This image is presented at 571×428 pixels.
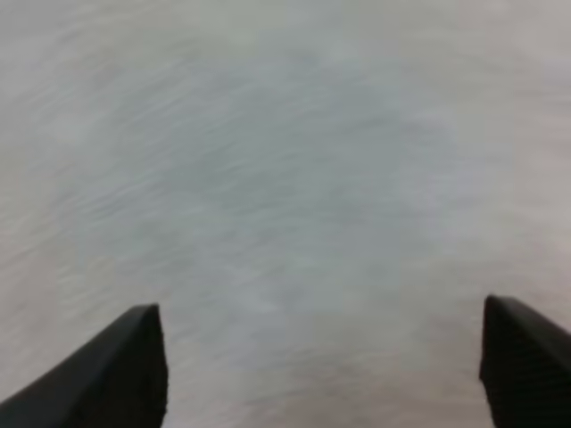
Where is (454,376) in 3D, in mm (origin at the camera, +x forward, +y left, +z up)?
(293, -87, -83)

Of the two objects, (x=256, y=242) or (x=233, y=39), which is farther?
(x=233, y=39)

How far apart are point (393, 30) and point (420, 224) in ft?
0.508

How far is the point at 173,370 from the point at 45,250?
113 millimetres

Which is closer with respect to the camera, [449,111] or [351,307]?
[351,307]

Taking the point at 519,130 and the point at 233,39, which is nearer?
the point at 519,130

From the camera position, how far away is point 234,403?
0.294 metres

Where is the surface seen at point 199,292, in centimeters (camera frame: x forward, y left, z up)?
(32.1, 5.5, -4.1)

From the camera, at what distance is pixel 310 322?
31.0 cm

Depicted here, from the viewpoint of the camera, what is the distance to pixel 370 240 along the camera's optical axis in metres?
0.330

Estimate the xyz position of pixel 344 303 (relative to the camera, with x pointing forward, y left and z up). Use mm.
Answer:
(314, -31, -47)

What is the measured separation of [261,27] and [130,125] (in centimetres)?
12.1

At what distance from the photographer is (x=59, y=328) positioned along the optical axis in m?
0.316

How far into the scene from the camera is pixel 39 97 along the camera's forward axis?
0.383 meters

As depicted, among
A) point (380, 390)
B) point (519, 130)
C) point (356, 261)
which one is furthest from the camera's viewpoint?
point (519, 130)

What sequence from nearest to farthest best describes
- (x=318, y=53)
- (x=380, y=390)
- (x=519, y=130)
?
(x=380, y=390), (x=519, y=130), (x=318, y=53)

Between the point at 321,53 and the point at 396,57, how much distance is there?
0.053 meters

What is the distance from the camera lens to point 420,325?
1.005 feet

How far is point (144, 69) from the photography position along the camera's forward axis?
381 mm

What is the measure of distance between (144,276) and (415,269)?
161 mm

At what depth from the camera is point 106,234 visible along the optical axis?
1.115ft

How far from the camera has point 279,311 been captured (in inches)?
12.36
